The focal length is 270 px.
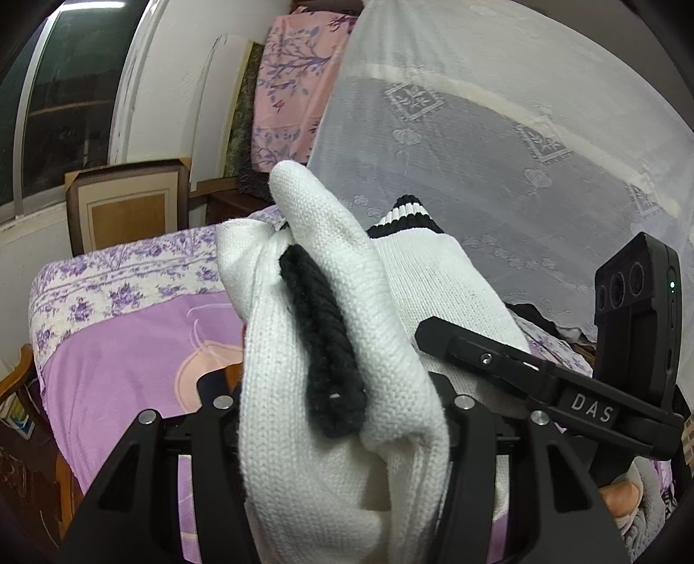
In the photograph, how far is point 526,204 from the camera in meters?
0.67

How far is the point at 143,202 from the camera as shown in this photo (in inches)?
37.25

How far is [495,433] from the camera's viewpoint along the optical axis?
0.202ft

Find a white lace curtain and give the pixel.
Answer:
(499,152)

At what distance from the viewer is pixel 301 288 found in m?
0.10

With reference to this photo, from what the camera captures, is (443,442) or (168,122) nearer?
(443,442)

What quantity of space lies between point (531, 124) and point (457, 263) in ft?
2.67

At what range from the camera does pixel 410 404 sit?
7.2cm

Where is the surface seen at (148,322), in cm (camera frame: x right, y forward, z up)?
(-31.9, 35.1, -6.0)

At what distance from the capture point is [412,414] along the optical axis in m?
0.07

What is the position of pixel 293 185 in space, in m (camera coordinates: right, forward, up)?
(-0.024, 0.122, 0.048)

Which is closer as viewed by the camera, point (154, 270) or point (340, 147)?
point (154, 270)

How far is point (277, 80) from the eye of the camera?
101.1cm

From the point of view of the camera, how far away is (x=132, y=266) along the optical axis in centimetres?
43.2

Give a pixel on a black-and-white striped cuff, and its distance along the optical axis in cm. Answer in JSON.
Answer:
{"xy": [406, 217], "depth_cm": 21.1}

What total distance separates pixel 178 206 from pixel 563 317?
5.715 ft

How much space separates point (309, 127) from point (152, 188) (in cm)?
78.2

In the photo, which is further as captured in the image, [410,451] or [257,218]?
[257,218]

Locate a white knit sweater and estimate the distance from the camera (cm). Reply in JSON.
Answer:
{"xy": [347, 304], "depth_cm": 9.3}

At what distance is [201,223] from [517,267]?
5.081 feet
